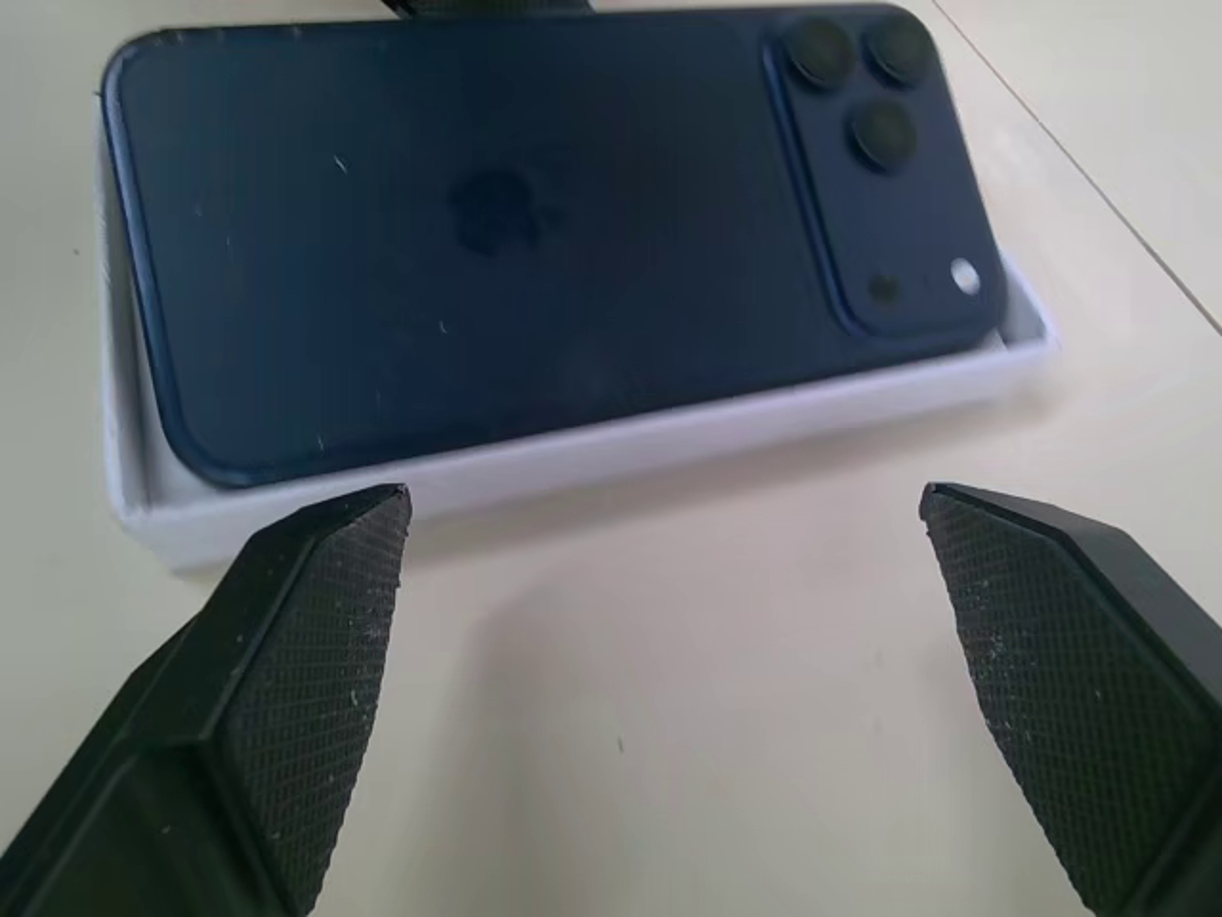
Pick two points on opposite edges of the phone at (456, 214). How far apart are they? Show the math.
True size ≈ 16.7 cm
Edges: (134, 271), (958, 127)
Size in the image = √((958 - 134)² + (271 - 127)²) = 836 px
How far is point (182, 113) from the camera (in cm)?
12.5
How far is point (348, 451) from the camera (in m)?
0.121
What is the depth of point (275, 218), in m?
0.125
